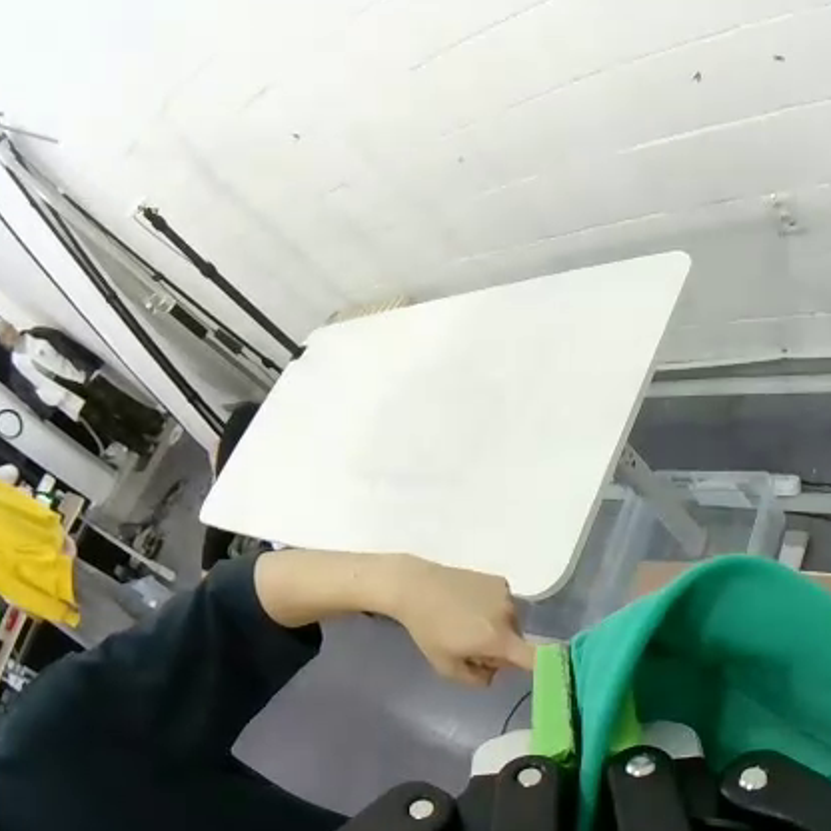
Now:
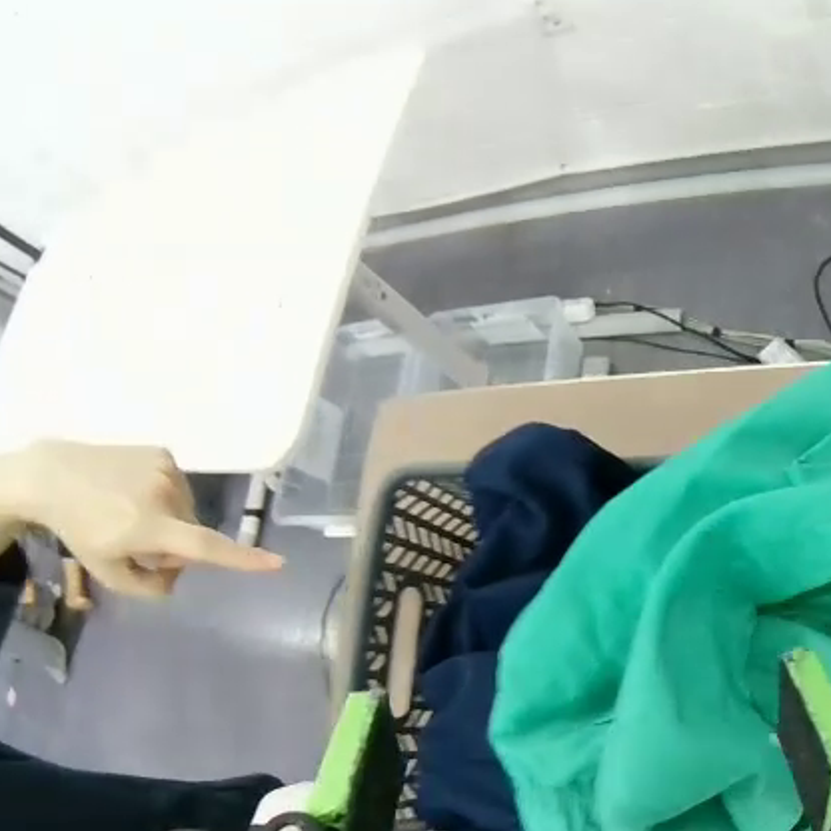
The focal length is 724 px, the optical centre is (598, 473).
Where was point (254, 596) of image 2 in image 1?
[443, 693]
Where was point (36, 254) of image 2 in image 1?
[296, 351]
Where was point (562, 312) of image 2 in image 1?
[771, 486]
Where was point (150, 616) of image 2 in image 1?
[335, 687]
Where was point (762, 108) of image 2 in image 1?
out of view
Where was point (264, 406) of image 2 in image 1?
[536, 546]
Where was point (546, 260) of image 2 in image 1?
[761, 435]
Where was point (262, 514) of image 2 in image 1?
hidden
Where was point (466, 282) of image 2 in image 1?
[685, 445]
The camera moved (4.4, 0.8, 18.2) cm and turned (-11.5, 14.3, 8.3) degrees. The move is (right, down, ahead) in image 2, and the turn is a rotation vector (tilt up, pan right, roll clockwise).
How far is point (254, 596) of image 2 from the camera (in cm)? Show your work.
Match in image 1: (443, 693)
Lens distortion: too large to triangulate
Depth by eye ≈ 184.6 cm
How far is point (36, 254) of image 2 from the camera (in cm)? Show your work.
Match in image 1: (296, 351)
Lens distortion: too large to triangulate
Depth by eye ≈ 124.8 cm
